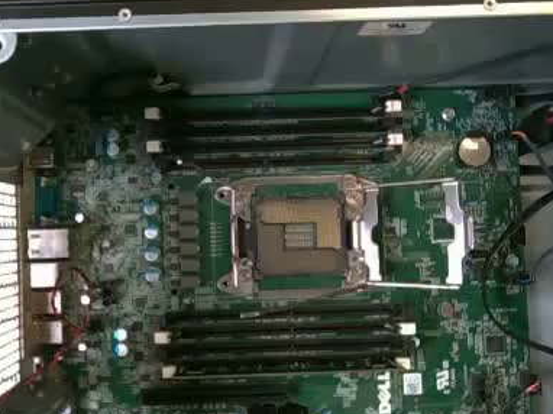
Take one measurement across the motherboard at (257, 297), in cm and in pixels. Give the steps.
True size ~ 27.2 cm
Opposite edges: (38, 297), (479, 297)
Size in pixels = 479 - 38 = 441 px
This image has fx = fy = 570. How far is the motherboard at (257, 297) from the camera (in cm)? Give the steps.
Depth = focal length * true size / size in pixels = 570 * 27.2 / 441 = 35.2 cm
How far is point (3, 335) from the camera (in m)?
0.299
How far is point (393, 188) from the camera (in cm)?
36.0
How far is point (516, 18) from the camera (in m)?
0.218
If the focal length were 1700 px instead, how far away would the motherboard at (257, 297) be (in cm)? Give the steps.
Depth = focal length * true size / size in pixels = 1700 * 27.2 / 441 = 104.9 cm
